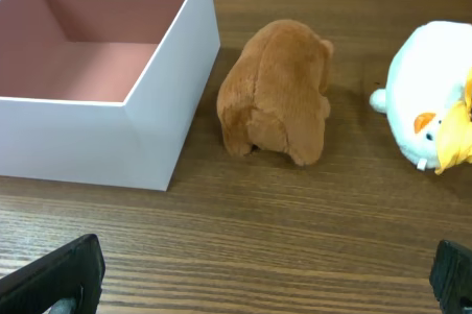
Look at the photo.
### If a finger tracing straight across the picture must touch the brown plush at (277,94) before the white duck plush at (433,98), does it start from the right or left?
left

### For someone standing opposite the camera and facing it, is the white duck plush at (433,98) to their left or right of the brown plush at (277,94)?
left

